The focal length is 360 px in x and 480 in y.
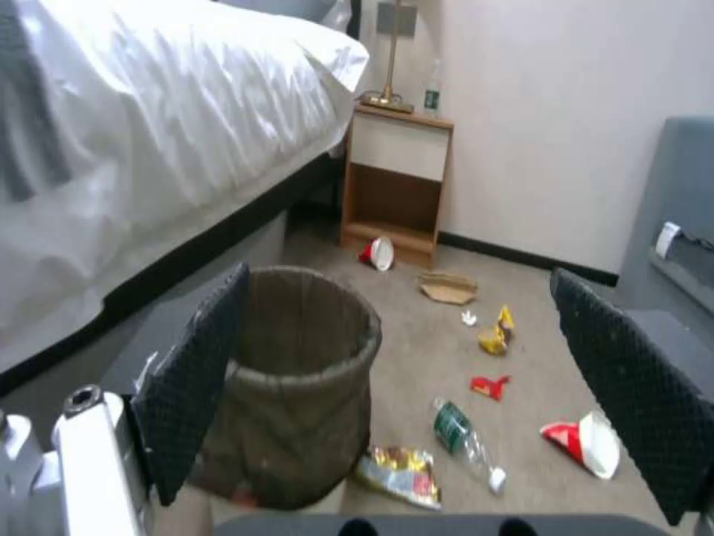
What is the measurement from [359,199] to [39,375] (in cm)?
127.5

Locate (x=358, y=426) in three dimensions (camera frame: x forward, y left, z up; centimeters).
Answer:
(46.9, -0.2, -15.2)

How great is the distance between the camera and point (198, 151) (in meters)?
0.570

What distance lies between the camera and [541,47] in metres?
1.392

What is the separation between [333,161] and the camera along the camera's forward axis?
1.380m

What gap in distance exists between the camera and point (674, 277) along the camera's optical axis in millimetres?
1119

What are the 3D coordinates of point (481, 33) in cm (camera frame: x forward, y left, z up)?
(142.8, -49.8, 70.5)

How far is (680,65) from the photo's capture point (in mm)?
1298

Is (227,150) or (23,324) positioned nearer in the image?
(23,324)

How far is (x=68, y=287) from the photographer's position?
39.0 cm

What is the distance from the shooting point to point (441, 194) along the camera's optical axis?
1.339m

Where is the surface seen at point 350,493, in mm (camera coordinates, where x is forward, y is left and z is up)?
(596, 10, -277)

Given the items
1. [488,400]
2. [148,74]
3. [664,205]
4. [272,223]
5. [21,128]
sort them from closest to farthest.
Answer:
[21,128]
[148,74]
[488,400]
[272,223]
[664,205]

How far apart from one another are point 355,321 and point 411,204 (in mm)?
1118

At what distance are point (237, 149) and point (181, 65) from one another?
6.21 inches

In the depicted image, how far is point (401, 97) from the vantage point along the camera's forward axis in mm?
1559

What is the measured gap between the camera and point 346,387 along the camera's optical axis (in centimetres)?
40.7

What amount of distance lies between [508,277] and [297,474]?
4.160 ft

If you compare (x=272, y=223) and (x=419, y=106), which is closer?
(x=272, y=223)

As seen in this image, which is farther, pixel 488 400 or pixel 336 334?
pixel 488 400

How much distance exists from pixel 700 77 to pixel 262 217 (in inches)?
62.54

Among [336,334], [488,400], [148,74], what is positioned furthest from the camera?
[488,400]

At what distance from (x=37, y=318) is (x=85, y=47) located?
0.733 ft
